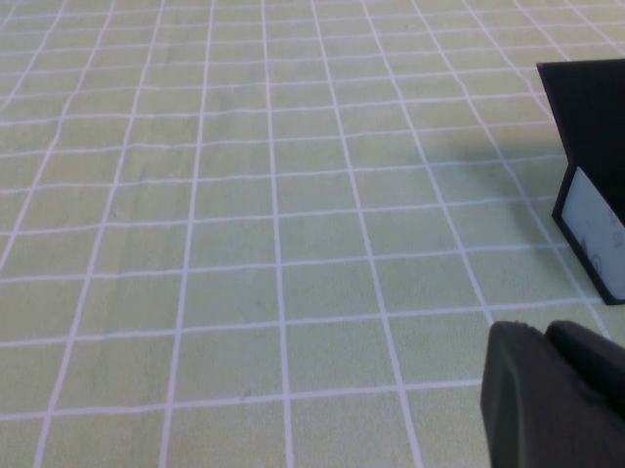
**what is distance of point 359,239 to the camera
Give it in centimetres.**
about 33.1 cm

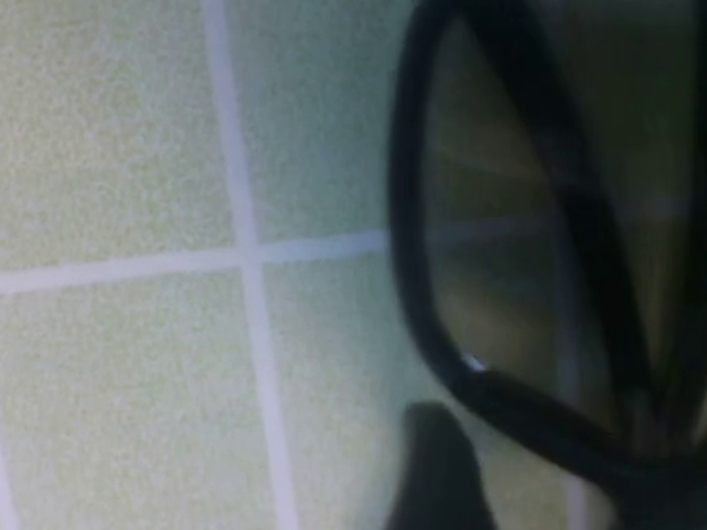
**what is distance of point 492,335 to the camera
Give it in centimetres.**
about 14.2 cm

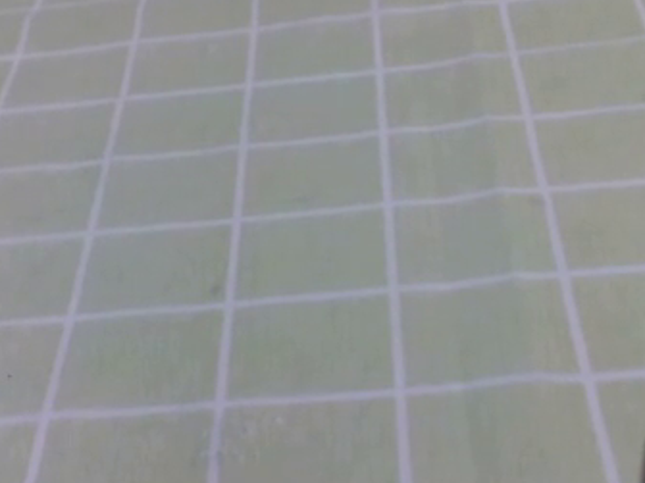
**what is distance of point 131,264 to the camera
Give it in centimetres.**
about 39.1 cm

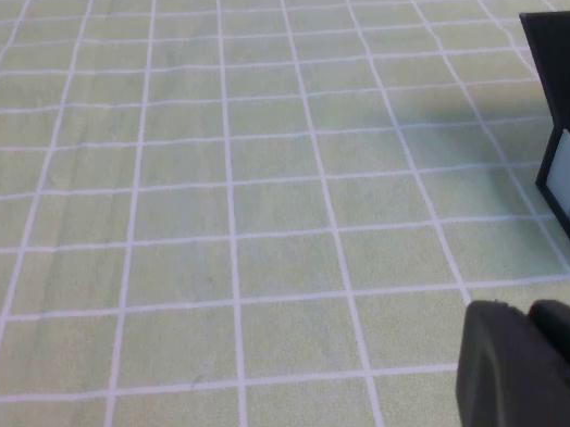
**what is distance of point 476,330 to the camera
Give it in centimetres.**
about 10.1 cm

